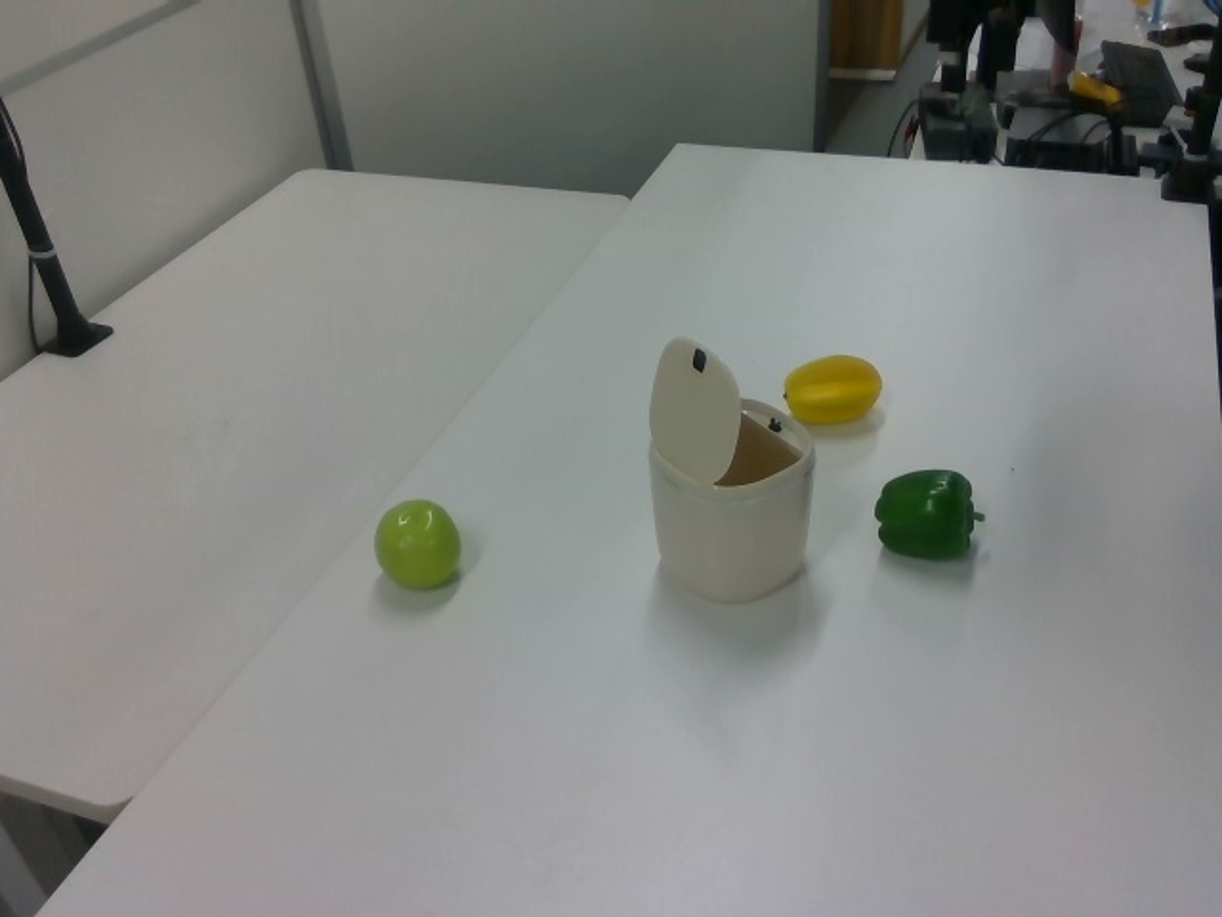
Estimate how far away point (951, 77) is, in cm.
102.6
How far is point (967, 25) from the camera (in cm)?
100.7
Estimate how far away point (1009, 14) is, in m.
1.074
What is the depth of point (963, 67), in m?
1.023
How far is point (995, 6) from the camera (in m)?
1.029
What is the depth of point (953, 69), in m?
1.022
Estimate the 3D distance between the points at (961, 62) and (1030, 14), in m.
0.114
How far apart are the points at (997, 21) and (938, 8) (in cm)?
11.9
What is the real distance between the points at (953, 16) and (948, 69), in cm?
5.2
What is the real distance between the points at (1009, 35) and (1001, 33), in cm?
0.8
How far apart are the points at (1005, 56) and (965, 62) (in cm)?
9.3
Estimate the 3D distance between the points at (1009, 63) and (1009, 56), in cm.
0.7
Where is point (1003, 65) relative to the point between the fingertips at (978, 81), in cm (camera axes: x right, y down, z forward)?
3.1, -2.2, 2.3
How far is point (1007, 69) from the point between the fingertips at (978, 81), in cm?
4.4
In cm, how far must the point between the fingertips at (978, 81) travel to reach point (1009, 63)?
4.5
